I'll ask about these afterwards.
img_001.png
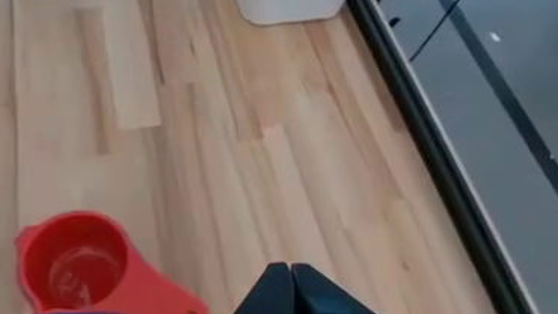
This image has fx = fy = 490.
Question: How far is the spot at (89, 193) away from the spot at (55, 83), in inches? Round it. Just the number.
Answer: 5

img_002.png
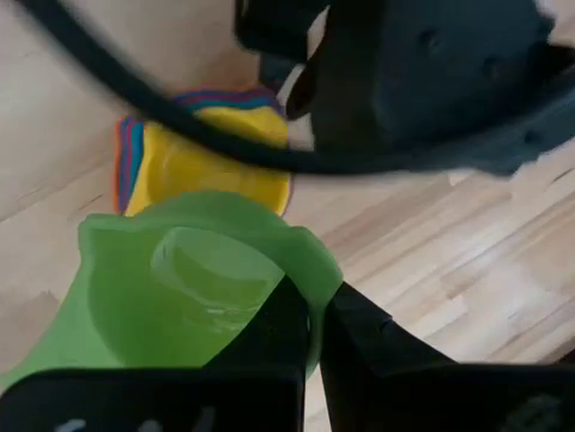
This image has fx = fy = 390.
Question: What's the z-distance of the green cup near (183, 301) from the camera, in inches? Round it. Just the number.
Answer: 5

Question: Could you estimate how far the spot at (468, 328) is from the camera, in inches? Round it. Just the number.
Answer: 14

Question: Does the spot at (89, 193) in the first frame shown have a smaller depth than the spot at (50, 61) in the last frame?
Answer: no

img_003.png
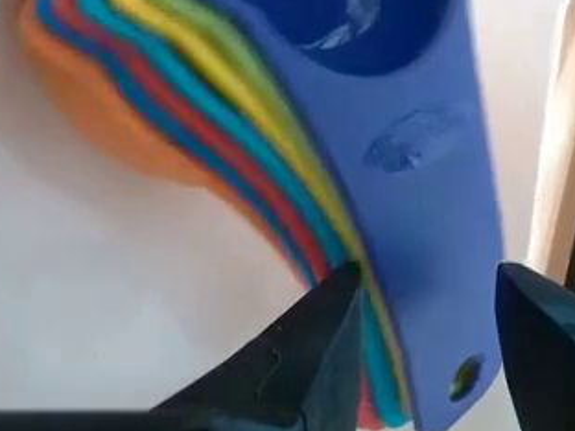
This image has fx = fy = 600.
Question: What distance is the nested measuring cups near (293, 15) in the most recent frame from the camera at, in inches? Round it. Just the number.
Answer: 4

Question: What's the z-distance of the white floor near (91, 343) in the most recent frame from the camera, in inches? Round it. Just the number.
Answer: 6

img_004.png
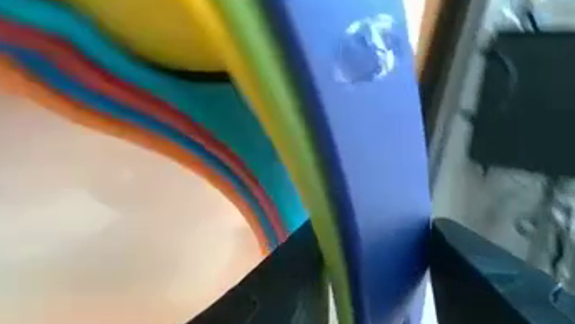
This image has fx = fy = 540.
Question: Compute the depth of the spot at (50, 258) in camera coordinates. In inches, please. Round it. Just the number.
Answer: 6

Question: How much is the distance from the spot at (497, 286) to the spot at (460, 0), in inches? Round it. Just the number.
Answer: 9

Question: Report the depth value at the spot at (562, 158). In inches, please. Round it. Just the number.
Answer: 79

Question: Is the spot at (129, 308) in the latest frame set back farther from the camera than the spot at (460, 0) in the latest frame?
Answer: no

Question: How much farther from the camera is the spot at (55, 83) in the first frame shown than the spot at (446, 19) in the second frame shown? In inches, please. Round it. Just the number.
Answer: 16

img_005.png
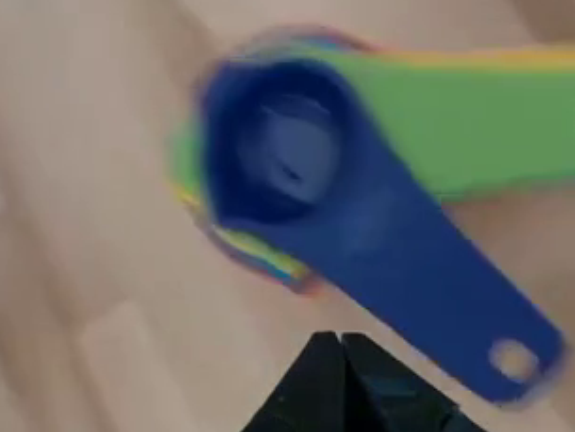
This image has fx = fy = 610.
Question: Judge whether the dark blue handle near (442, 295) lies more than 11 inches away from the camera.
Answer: no

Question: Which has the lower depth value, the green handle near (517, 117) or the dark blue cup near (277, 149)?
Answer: green handle

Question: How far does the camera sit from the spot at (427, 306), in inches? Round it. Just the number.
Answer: 7

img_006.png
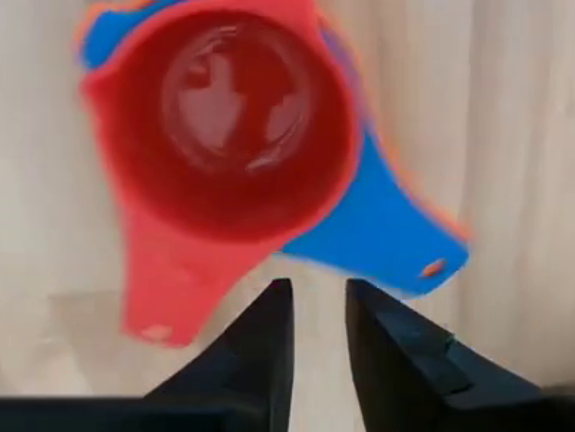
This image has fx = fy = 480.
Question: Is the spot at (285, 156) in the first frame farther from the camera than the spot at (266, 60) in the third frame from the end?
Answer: yes

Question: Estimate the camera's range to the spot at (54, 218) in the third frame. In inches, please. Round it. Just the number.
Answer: 6

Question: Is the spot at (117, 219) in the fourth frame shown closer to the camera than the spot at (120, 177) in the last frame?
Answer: no

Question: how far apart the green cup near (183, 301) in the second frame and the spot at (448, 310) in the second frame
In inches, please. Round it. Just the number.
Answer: 11

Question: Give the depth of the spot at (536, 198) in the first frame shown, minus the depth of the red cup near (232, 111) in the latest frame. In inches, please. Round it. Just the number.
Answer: 56

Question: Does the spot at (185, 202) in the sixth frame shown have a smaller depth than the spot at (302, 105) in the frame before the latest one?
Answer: yes

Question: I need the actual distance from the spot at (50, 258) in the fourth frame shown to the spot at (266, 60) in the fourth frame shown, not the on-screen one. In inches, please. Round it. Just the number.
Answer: 4

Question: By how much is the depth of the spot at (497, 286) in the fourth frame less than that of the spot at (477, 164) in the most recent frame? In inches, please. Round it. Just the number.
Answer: 5

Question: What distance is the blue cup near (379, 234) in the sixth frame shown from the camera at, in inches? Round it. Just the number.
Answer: 6

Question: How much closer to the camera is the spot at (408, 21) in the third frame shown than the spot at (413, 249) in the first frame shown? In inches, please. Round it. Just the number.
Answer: 14

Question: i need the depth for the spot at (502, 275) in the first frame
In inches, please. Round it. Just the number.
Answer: 17

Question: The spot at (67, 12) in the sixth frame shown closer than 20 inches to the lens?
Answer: yes

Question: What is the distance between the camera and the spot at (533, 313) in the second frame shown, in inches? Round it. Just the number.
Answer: 15

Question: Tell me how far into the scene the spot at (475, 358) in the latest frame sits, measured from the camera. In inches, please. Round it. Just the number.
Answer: 3

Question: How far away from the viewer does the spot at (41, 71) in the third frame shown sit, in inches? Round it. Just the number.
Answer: 6

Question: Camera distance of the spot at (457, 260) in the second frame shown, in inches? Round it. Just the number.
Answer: 13

